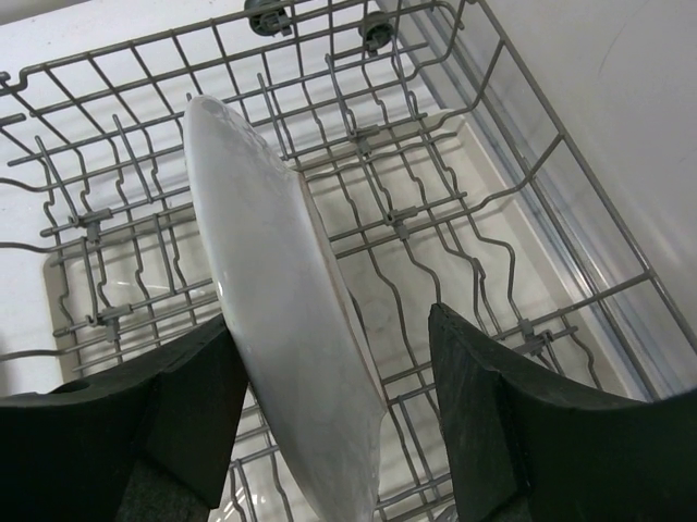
Query: To get the plate seen at (x=289, y=312) over to the dish rack seen at (x=459, y=195), would it have to go right or left in the image? Answer in JSON.
Result: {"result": "right"}
Query: Starting at the plate seen at (x=289, y=312) in the picture, would you move down or up to reach the dish rack seen at (x=459, y=195)? Answer in JSON.
Result: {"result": "up"}
Query: Answer farther or closer: relative to the camera, which way must the plate seen at (x=289, y=312) move to reach the dish rack seen at (x=459, y=195)? Answer in JSON.
Result: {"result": "farther"}
